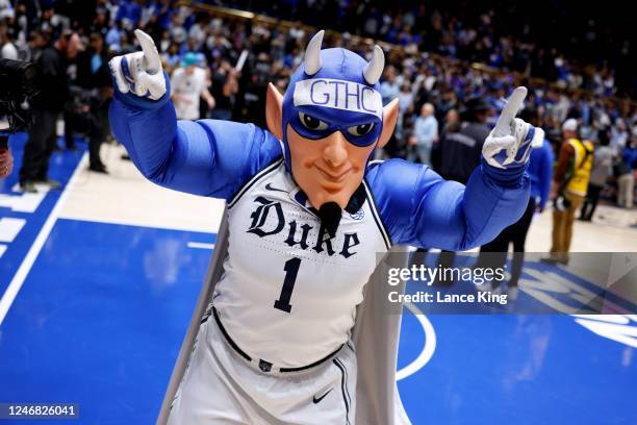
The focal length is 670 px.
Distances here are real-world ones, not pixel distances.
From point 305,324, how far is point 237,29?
15208 millimetres

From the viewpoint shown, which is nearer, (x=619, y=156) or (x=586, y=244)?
(x=586, y=244)

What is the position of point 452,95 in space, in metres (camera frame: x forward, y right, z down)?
(15.21, 3.03, -2.66)

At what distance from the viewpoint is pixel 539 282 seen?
24.1 feet

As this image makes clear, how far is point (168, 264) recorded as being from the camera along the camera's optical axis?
260 inches

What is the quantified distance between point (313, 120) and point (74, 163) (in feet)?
29.5

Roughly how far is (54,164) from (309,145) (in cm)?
879

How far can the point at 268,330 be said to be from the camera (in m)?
2.41

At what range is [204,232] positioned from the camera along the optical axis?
25.9 ft

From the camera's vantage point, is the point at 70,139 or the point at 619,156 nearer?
the point at 70,139

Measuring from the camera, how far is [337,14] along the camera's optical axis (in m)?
19.6

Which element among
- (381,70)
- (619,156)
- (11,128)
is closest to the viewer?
(381,70)

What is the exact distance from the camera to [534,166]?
6.85 metres

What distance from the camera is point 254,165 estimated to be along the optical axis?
2.54m

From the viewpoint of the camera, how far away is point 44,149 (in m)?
8.29

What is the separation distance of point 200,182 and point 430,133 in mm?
10226

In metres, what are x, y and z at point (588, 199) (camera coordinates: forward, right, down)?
(12.92, 5.21, -0.25)

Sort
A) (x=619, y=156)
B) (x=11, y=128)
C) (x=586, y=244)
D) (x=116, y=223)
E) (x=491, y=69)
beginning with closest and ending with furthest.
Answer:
(x=11, y=128) < (x=116, y=223) < (x=586, y=244) < (x=619, y=156) < (x=491, y=69)

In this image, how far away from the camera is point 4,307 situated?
501 centimetres

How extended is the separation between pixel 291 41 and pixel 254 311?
14.9 meters

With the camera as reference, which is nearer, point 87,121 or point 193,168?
point 193,168

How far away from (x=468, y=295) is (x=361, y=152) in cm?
170

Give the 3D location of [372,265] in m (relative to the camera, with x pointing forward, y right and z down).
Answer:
(2.47, 0.20, 0.19)
